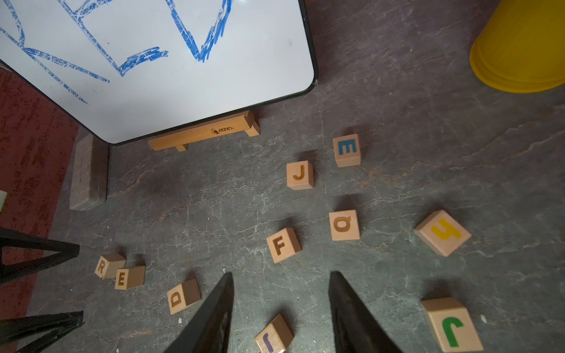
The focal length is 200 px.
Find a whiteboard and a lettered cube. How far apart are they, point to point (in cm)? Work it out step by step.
Whiteboard: at (144, 66), depth ≈ 25.4 cm
Lettered cube: at (448, 318), depth ≈ 17.1 cm
Offset in the image plane ≈ 40.3 cm
Depth offset = 25.4 - 17.1 = 8.3 cm
Straight-line distance = √(offset in the image plane² + depth offset²) = √(40.3² + 8.3²) = 41.1 cm
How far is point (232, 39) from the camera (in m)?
0.217
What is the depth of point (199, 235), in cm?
32.5
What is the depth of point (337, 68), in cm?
29.8
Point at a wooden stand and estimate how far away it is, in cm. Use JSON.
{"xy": [240, 121], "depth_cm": 27.2}
